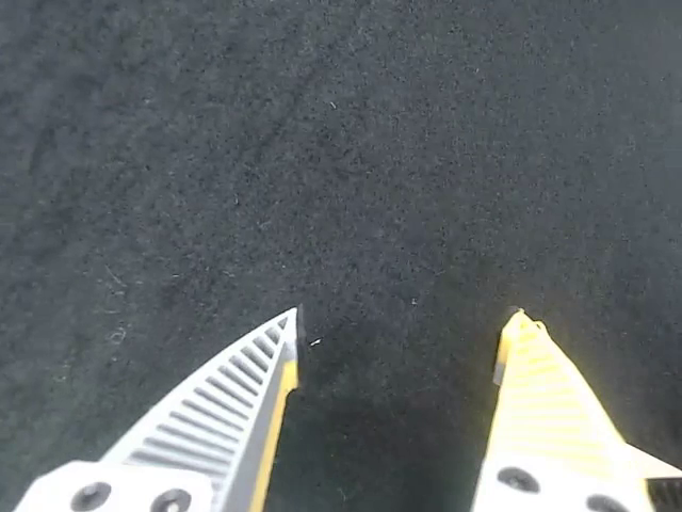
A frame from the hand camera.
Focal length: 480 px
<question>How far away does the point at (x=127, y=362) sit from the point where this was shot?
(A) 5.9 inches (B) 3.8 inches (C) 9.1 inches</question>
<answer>(A)</answer>
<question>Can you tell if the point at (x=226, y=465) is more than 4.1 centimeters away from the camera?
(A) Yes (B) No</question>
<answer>(A)</answer>
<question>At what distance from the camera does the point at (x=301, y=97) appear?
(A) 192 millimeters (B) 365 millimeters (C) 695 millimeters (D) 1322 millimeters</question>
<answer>(A)</answer>
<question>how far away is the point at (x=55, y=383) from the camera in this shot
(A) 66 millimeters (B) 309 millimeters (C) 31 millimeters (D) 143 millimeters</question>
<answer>(D)</answer>
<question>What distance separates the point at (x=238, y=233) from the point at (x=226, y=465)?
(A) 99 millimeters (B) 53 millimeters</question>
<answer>(A)</answer>
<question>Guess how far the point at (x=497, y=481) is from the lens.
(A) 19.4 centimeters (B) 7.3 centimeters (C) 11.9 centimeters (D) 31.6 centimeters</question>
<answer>(B)</answer>
